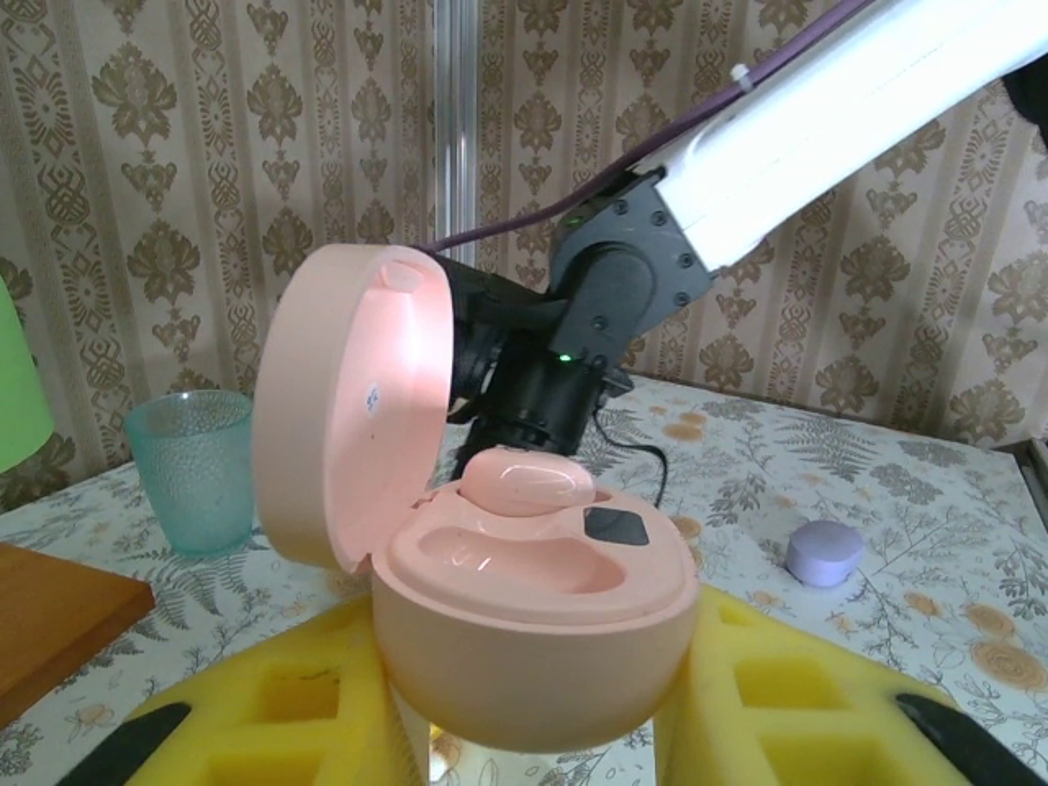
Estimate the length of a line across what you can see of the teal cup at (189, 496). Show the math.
Actual size: about 11.2 cm
Edge pixels: (187, 394), (191, 556)
Apparent size = sqrt((191 - 187)^2 + (556 - 394)^2) = 162 px
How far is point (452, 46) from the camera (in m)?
0.81
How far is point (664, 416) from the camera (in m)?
0.69
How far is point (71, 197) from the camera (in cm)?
48.2
